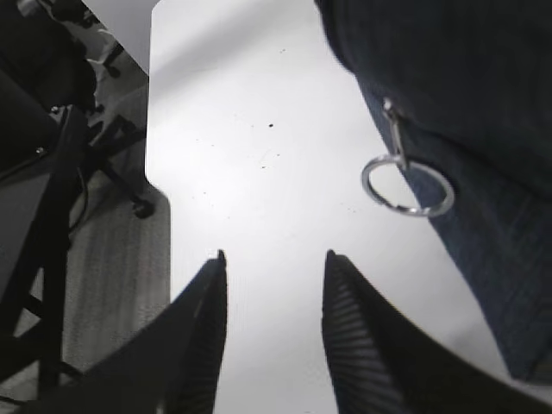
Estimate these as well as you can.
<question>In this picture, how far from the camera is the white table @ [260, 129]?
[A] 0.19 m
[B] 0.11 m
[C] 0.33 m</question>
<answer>[C] 0.33 m</answer>
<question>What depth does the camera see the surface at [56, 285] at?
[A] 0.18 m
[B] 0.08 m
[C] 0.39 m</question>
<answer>[C] 0.39 m</answer>
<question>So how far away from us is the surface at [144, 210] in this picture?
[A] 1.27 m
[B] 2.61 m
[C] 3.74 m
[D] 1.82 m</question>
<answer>[D] 1.82 m</answer>
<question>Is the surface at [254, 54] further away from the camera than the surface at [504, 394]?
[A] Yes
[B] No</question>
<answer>[A] Yes</answer>
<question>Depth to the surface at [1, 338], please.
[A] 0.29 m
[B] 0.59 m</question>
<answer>[A] 0.29 m</answer>
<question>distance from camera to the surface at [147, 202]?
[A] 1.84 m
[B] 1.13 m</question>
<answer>[A] 1.84 m</answer>
